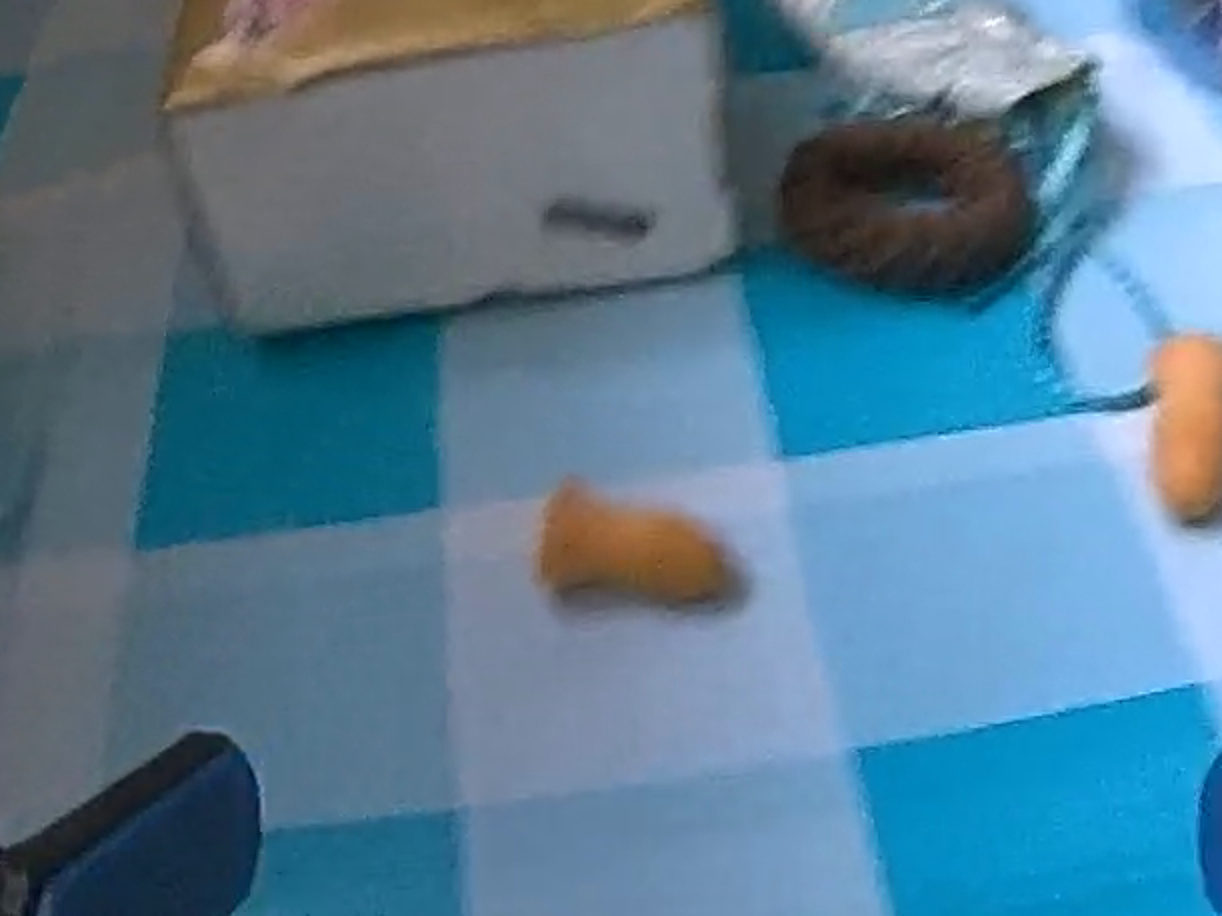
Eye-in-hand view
Input: Looking at the small round plush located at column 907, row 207 and the tissue pack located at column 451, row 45, which would measure shorter in length if you took a ruler to it?
Output: The small round plush
Input: Keeping the tissue pack where it is, which way must the small round plush be moved to reach it, right or left?
Output: Left
Input: To land on the small round plush, should the tissue pack move up or down on screen?
Output: Down
Input: Down or up in the picture: which way must the tissue pack go to end up at the orange earplug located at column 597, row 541?
Output: Down
Input: Pretend the robot grabs the orange earplug and brings it to the small round plush. Does the gripper carry it left or right in the frame?
Output: Right
